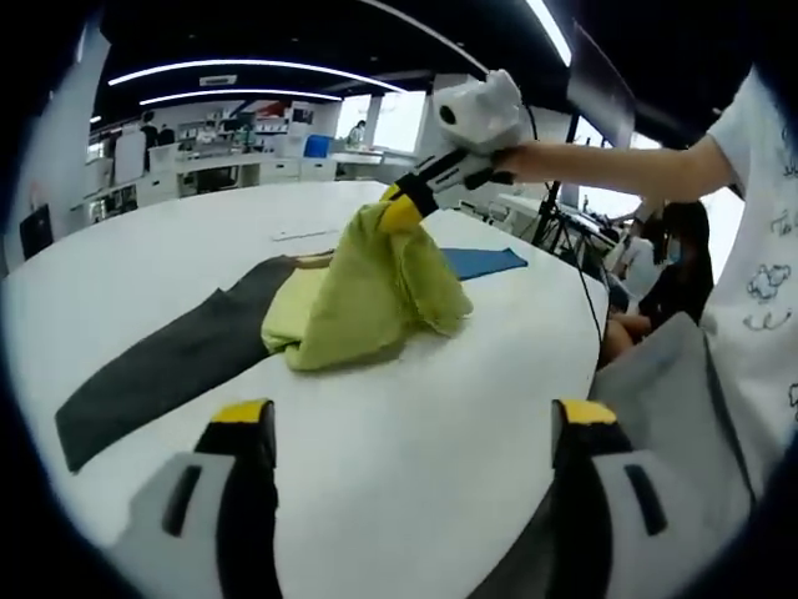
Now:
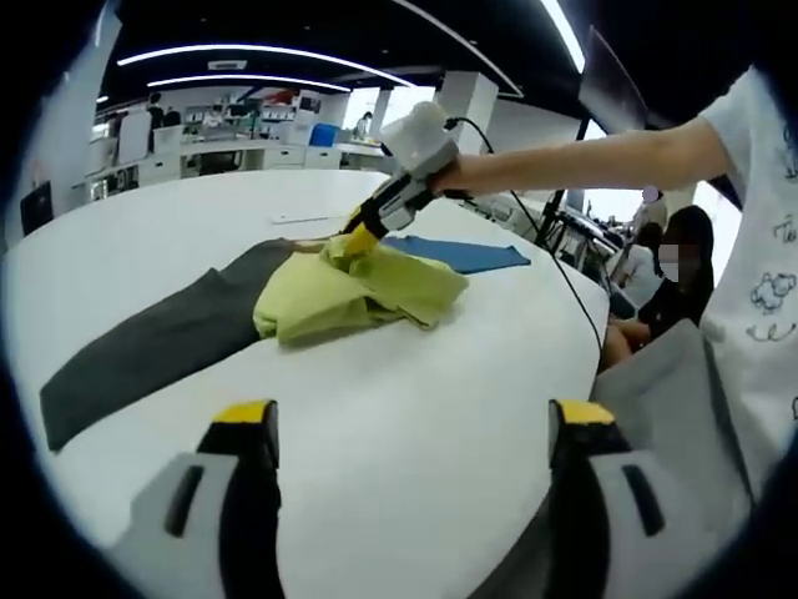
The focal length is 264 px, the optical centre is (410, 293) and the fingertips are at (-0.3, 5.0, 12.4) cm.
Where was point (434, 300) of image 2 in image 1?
[435, 308]
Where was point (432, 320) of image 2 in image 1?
[434, 328]
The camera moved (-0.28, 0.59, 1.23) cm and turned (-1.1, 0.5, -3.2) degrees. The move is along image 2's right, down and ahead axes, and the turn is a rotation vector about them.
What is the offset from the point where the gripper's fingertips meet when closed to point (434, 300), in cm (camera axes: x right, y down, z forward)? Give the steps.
Match in image 1: (435, 308)
Lens distortion: small
With the camera's turn undone = (435, 308) rotated by (1.1, -0.5, 3.2) degrees = (432, 304)
Disparity in y = 304 − 300 = 4 px, too small to triangulate
Depth by eye ≈ 34.1 cm
Right of the camera = (x − centre x) × depth ÷ focal length = (434 − 410) × 34.1 ÷ 264 = 3.1 cm
Down from the camera = (y − centre y) × depth ÷ focal length = (300 − 293) × 34.1 ÷ 264 = 0.9 cm
Offset = (right, down, depth) − fingertips = (3.1, 0.9, 34.1) − (-0.3, 5.0, 12.4) = (3.4, -4.1, 21.7) cm
If I closed now, would that point be between the fingertips? no
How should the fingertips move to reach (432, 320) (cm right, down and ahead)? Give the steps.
Match in image 1: (434, 328)
Lens distortion: small
With the camera's turn undone = (434, 328) rotated by (1.1, -0.5, 3.2) degrees = (430, 324)
Disparity in y = 324 − 320 = 4 px, too small to triangulate
Depth by eye ≈ 31.7 cm
Right of the camera = (x − centre x) × depth ÷ focal length = (432 − 410) × 31.7 ÷ 264 = 2.6 cm
Down from the camera = (y − centre y) × depth ÷ focal length = (320 − 293) × 31.7 ÷ 264 = 3.2 cm
Offset = (right, down, depth) − fingertips = (2.6, 3.2, 31.7) − (-0.3, 5.0, 12.4) = (2.9, -1.8, 19.3) cm
If I closed now, would that point be between the fingertips? no
